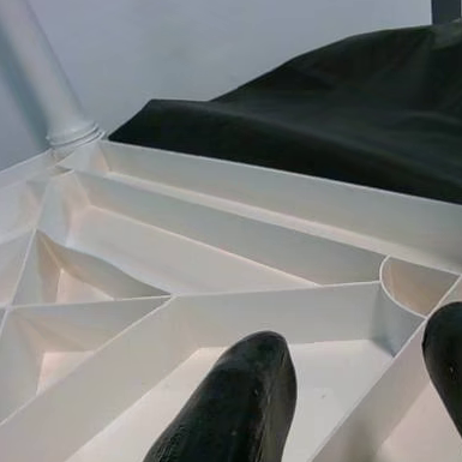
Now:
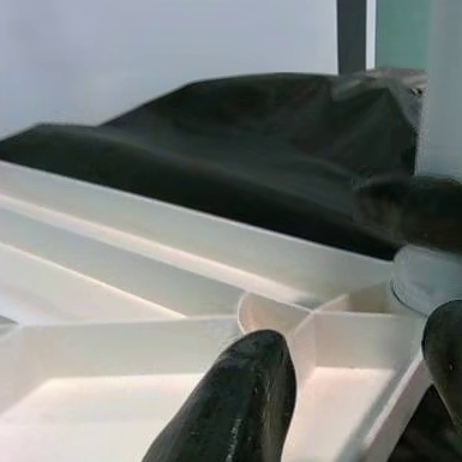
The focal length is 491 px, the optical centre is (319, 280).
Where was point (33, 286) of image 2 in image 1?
[174, 258]
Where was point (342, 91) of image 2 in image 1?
[446, 40]
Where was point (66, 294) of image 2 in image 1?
[205, 264]
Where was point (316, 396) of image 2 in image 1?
out of view
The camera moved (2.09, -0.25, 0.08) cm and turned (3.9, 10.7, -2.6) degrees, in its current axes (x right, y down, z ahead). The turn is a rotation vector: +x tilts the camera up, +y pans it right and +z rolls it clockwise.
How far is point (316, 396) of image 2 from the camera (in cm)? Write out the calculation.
Same point in image 1: out of view, so can't triangulate
Estimated depth ≈ 19.1 cm
